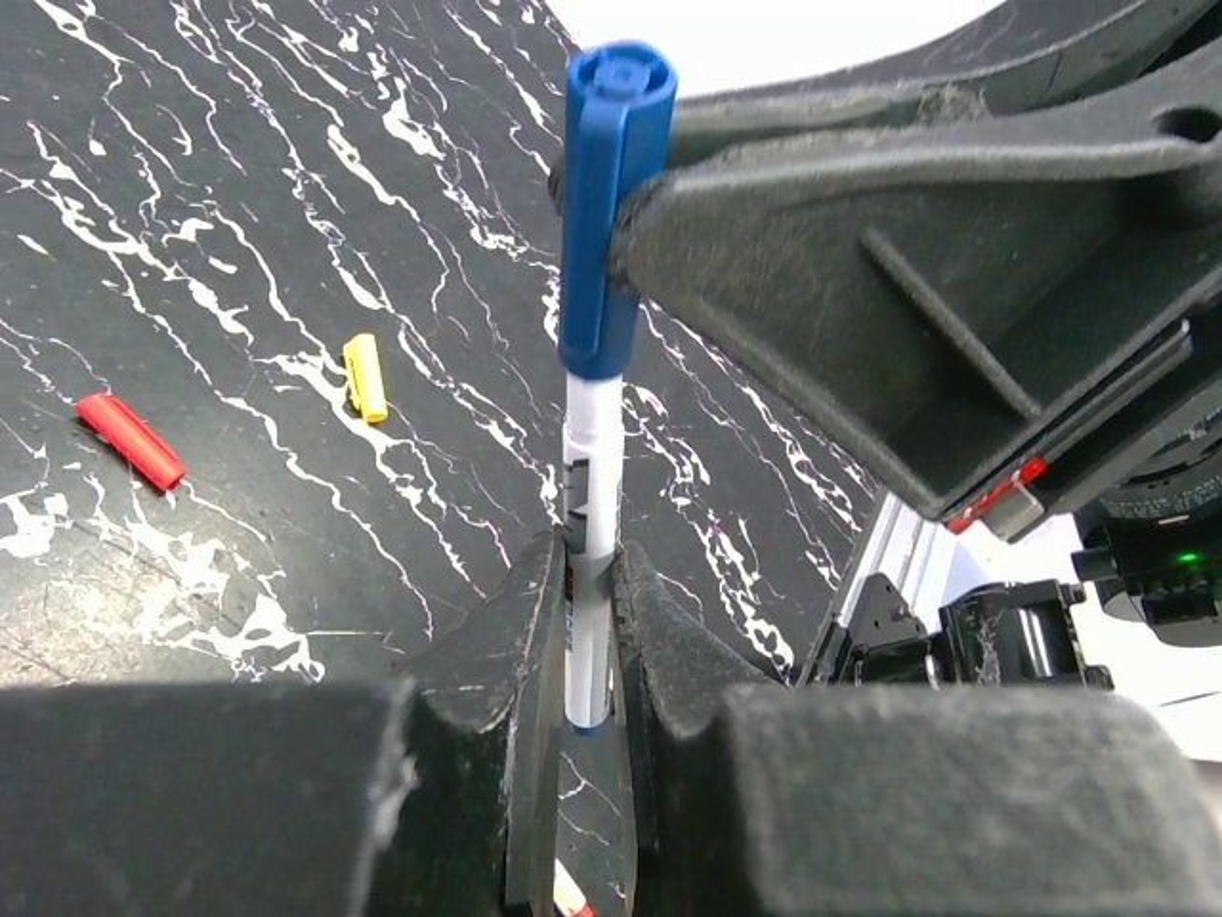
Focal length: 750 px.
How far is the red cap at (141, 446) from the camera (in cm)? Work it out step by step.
Actual size ~ 4.2 cm
Endpoints: (88, 397), (178, 480)
Size in pixels = sqrt((178 - 88)**2 + (480 - 397)**2) = 122 px
Distance from the camera = focal length * actual size / size in pixels = 750 * 4.2 / 122 = 25.8 cm
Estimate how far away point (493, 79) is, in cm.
51.5
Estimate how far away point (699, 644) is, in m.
0.09
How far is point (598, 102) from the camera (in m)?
0.08
